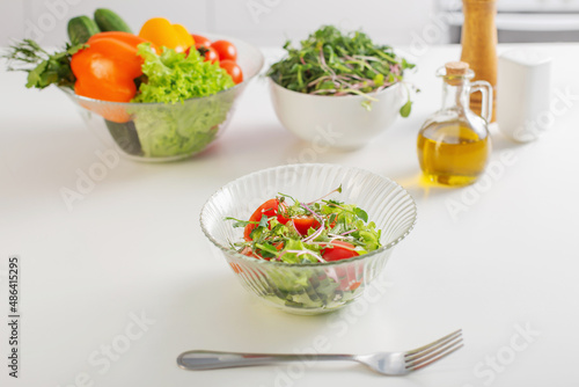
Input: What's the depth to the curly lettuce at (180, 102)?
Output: Approximately 105.2 centimeters.
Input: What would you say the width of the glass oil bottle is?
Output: Approximately 6.5 centimeters.
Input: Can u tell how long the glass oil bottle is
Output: Approximately 11.9 centimeters.
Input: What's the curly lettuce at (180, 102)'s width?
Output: Approximately 10.9 centimeters.
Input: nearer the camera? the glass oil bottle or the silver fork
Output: The silver fork.
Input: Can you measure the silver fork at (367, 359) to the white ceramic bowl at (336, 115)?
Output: Approximately 31.9 centimeters.
